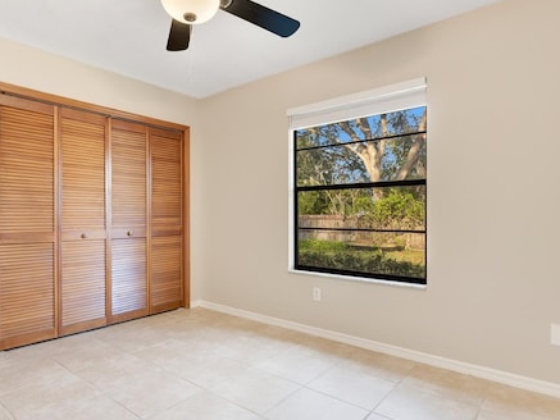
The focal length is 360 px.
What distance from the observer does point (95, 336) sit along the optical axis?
3.09 meters

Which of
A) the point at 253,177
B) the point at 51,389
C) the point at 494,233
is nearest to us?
the point at 51,389

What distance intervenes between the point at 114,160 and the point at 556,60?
3.51m

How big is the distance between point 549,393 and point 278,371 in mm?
1651

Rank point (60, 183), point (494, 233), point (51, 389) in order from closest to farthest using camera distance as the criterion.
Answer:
1. point (51, 389)
2. point (494, 233)
3. point (60, 183)

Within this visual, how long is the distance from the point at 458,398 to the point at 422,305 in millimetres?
701

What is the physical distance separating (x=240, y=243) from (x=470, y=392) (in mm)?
2396

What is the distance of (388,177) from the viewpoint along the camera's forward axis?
122 inches

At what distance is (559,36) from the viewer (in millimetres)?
2375

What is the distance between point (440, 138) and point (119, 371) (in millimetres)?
2829

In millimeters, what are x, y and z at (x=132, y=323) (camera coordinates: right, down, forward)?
(-1501, 1150, 3483)

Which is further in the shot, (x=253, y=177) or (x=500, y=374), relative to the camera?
(x=253, y=177)

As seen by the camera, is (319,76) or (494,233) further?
(319,76)

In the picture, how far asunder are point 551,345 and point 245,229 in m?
2.62

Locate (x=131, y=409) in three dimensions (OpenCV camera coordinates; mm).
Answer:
(-846, 1130, 1933)

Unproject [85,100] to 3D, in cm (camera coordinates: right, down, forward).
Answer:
(-181, -101, 321)

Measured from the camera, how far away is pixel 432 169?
277 centimetres

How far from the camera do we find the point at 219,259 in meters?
4.09

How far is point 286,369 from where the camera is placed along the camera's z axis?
2558 mm

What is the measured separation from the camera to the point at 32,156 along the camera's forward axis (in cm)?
286

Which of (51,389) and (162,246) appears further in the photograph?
(162,246)

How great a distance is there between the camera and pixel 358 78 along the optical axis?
3124 mm

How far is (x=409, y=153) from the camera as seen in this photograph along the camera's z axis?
3016 millimetres
